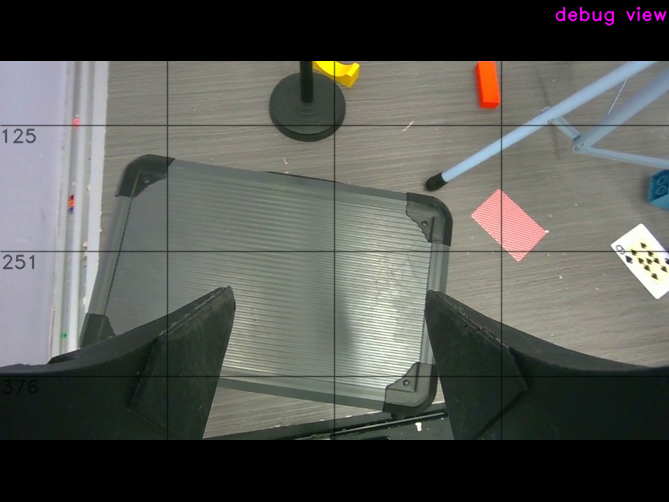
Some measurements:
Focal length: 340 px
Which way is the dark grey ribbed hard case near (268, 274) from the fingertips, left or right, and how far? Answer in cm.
left: 5.8 centimeters

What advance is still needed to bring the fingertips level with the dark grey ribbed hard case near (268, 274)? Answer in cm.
10.6 centimeters

